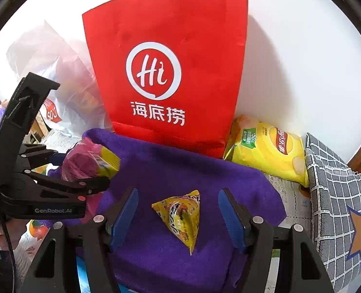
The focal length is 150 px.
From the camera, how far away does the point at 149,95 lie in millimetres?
203

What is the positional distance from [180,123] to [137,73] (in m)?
0.096

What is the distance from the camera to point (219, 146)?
0.742 feet

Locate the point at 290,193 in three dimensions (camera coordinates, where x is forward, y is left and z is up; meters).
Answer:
(0.208, -0.198, -0.082)

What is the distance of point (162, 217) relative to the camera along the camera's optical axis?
7.17 inches

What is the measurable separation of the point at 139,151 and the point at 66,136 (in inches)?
10.13

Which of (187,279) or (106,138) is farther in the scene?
(106,138)

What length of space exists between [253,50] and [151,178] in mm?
280

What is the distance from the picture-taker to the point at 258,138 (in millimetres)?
237

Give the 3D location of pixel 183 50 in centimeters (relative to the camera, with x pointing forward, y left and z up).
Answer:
(14.2, -0.4, 10.7)

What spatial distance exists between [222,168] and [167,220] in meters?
0.112

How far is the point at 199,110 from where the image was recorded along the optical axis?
0.191m

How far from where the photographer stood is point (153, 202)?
0.679 ft

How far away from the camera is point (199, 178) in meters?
0.232

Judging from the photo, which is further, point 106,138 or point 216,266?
point 106,138

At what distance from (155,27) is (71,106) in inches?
8.92

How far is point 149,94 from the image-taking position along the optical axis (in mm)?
202

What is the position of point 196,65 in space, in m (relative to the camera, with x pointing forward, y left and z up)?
(0.150, -0.019, 0.091)

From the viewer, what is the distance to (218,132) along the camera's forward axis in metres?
0.204

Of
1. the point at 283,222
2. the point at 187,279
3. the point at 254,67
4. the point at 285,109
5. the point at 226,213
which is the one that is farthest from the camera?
the point at 285,109

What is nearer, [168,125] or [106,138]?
[168,125]

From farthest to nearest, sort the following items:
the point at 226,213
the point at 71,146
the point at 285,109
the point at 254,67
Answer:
the point at 71,146
the point at 285,109
the point at 254,67
the point at 226,213

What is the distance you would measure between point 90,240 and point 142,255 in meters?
0.137
